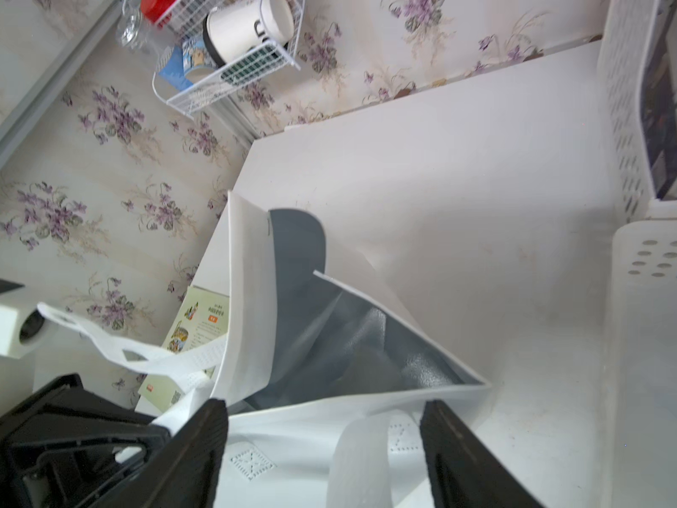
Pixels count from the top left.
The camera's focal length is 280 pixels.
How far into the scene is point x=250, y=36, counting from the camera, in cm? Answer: 40.6
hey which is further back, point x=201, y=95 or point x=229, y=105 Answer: point x=229, y=105
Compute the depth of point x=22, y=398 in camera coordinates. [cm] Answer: 17.4
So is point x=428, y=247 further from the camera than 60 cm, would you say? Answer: No
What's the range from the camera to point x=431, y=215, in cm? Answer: 43.7
